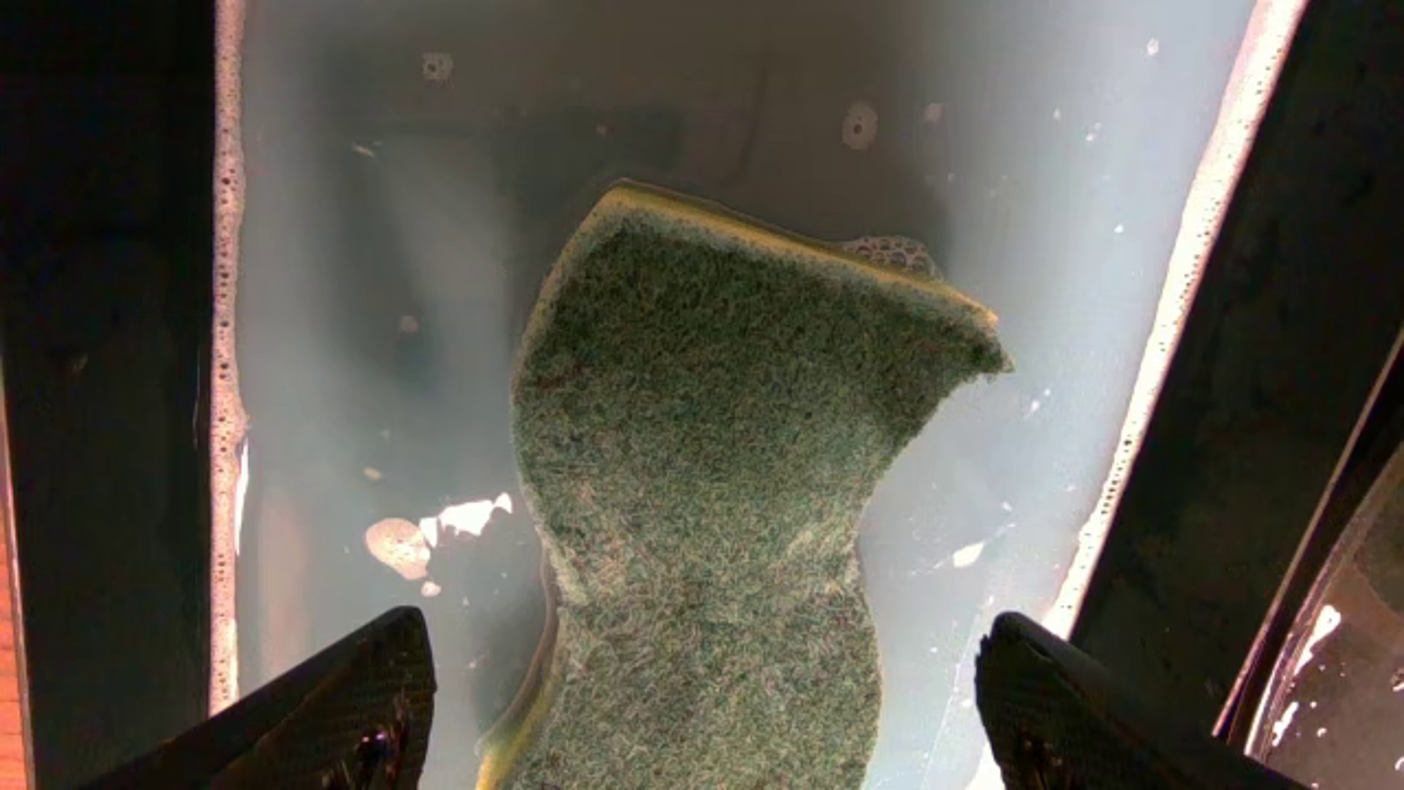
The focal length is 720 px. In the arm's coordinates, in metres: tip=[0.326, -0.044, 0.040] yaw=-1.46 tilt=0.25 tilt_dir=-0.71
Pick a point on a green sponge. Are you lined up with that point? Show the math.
Green sponge: at (722, 483)
Going straight down, the gripper lands at: (677, 563)
Offset right in the picture ~ 0.007 m
Offset up in the picture ~ 0.014 m
Picture right, in the arm's axes = (cos(yaw), sin(yaw)) = (cos(-1.46), sin(-1.46)) = (0.111, -0.994)
Picture up, in the arm's axes = (-sin(yaw), cos(yaw)) = (0.994, 0.111)
Move = offset right * picture right + offset up * picture up = 0.007 * (0.111, -0.994) + 0.014 * (0.994, 0.111) = (0.015, -0.005) m
Target = tip + move = (0.326, -0.044) + (0.015, -0.005) = (0.341, -0.049) m
Length of the move = sqrt(0.015**2 + (-0.005)**2) = 0.016 m
Lined up (within 0.02 m)? 0.016 < 0.02, so yes
